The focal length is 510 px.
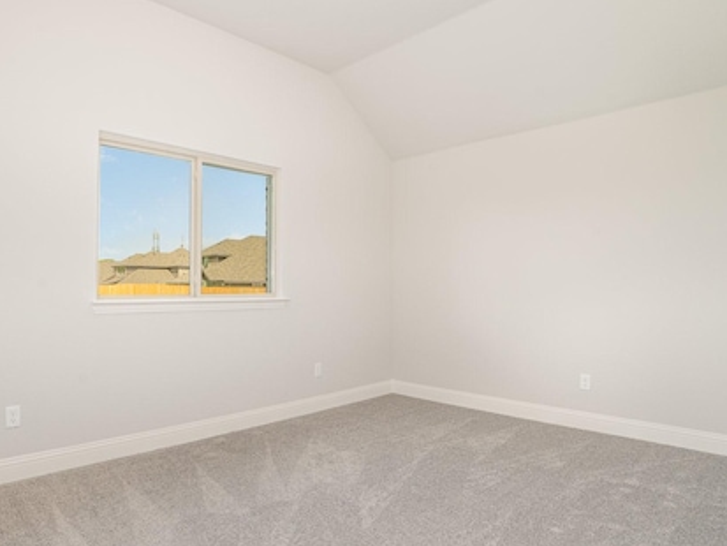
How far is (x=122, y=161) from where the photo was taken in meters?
3.19

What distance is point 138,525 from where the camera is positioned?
209 centimetres

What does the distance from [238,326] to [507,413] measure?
2.33 m

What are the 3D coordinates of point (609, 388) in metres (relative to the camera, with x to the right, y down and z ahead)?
(1.75, 0.84, 3.86)

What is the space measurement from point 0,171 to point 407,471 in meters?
2.79

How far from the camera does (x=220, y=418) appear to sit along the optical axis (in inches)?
139

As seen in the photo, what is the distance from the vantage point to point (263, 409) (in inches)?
150

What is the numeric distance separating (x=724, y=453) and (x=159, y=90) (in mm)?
4266

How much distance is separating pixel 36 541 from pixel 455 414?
3.15m

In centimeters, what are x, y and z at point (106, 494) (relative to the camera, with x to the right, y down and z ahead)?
(-131, 113, 241)

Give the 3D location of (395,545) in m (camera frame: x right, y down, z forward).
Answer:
(0.12, 1.11, 2.06)

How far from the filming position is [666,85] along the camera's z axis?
3.62 meters

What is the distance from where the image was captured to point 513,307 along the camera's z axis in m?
4.37

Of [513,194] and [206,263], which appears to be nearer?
[206,263]

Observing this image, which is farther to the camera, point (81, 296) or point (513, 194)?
point (513, 194)

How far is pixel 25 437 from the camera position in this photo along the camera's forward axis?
2575mm

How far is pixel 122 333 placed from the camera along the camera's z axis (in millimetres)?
3015

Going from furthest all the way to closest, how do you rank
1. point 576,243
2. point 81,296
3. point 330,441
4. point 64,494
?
point 576,243 > point 330,441 > point 81,296 > point 64,494

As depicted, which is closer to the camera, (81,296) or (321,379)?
(81,296)

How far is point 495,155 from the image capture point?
178 inches

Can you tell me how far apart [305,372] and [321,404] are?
1.08ft

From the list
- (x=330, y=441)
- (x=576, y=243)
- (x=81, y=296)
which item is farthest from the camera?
(x=576, y=243)

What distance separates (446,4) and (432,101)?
978 millimetres
